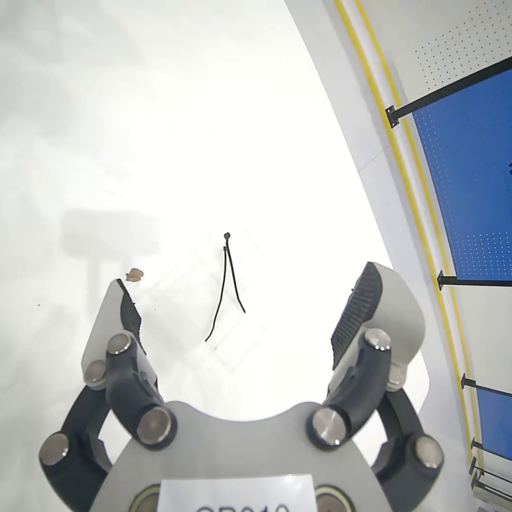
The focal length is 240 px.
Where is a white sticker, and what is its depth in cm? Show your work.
Location: (290, 493)
Opposite edges: (159, 493), (314, 493)
Span in the image = 314 - 159 = 155 px
Physical span ~ 3.2 cm
Depth = focal length * physical span / span in the image = 240 * 3.2 / 155 = 5.0 cm
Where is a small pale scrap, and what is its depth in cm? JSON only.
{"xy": [135, 274], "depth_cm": 19.9}
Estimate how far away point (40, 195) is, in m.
0.17
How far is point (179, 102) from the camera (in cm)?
22.4
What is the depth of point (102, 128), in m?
0.19
